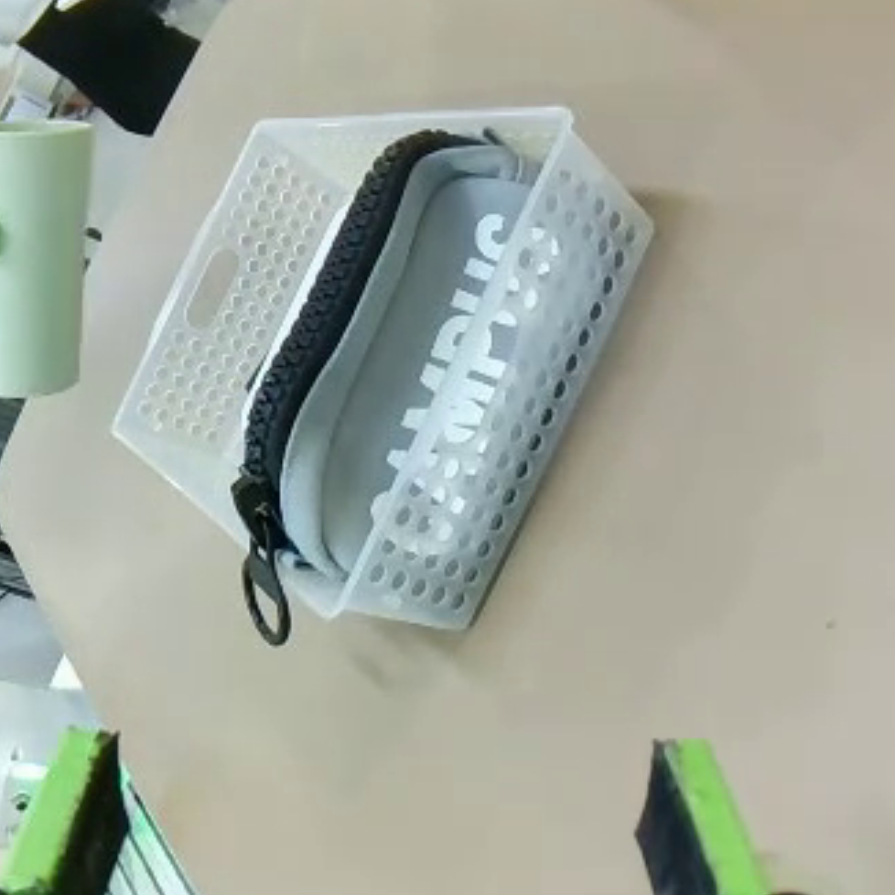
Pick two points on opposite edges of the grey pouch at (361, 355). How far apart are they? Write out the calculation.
Physical size: about 21.7 cm
Opposite edges: (246, 603), (463, 138)
Apparent size = sqrt((463 - 246)^2 + (603 - 138)^2) = 513 px
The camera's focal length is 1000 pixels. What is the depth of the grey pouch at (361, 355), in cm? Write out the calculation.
Depth = focal length * physical size / apparent size = 1000 * 21.7 / 513 = 42.3 cm
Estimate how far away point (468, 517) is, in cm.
38.9
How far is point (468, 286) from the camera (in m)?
0.41
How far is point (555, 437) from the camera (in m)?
0.40
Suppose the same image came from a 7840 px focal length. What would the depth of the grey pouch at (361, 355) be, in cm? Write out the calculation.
Depth = focal length * physical size / apparent size = 7840 * 21.7 / 513 = 331.6 cm
